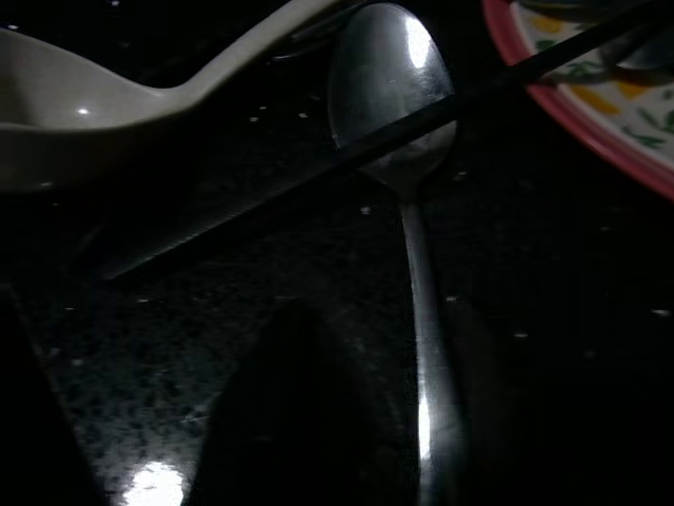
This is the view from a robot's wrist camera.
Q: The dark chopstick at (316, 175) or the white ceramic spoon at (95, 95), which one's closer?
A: dark chopstick
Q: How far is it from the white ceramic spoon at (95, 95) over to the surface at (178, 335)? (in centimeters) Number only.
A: 8.1
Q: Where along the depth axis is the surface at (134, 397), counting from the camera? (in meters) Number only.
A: 0.112
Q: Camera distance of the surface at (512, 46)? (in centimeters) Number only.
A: 13.0
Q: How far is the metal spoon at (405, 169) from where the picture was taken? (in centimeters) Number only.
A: 11.9
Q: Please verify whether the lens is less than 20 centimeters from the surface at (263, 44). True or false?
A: True.
